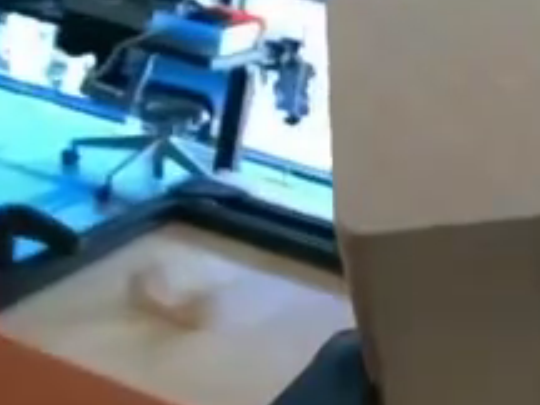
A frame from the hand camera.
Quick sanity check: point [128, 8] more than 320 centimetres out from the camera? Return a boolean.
False

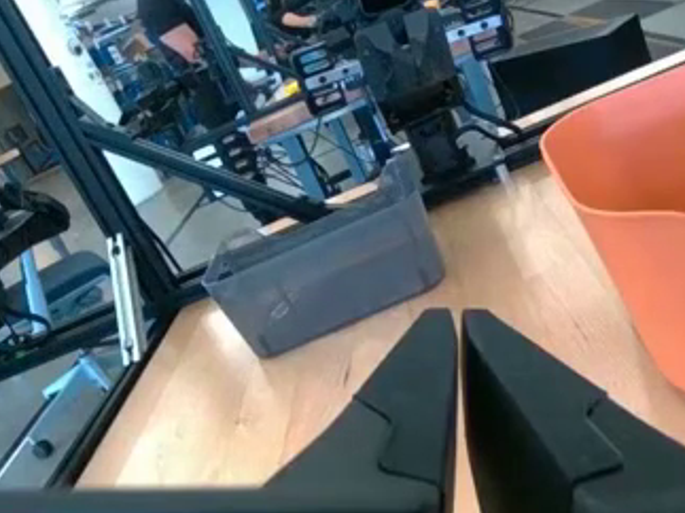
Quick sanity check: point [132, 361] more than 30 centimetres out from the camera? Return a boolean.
True

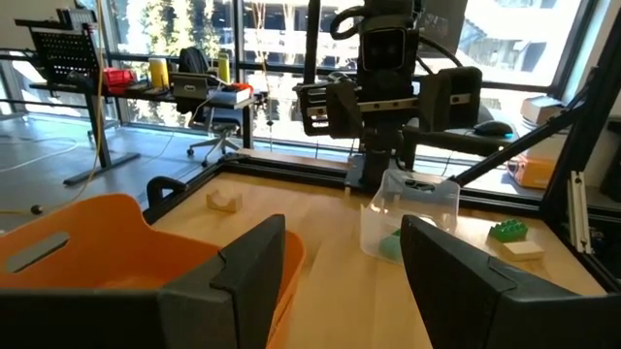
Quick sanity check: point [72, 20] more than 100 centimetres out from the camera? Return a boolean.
True

